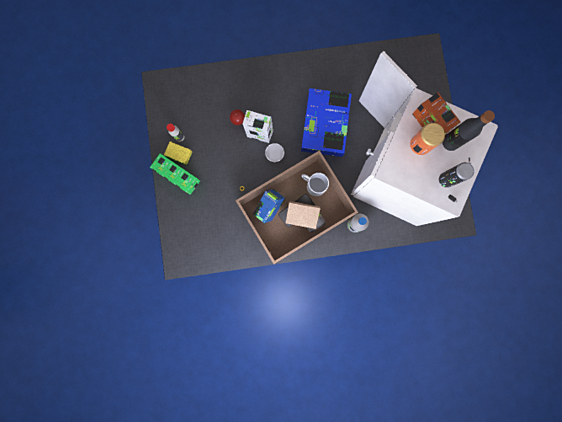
Give the depth of the box located at (x=258, y=126) relative to the camera. In meters, please. A rough figure will do.
About 1.4 metres.

Need the closer of the surface at (x=248, y=201) and the can located at (x=456, y=174) to the camera.
The can located at (x=456, y=174).

What distance is there between the bottle located at (x=467, y=130) and the box located at (x=258, y=126) in meters? A rough figure will do.
About 0.8 metres.

Which one is closer up, the surface at (x=456, y=99) or the bottle located at (x=467, y=130)?
The bottle located at (x=467, y=130).

What distance separates the surface at (x=272, y=157) from the camera in meters? A rough figure will do.
About 1.6 metres.

The surface at (x=472, y=229) to the can located at (x=456, y=174), how far in meters? A rough figure will do.
About 0.6 metres.

What's the camera depth reading for the surface at (x=472, y=229) in meters? A rough figure will do.
About 1.5 metres.

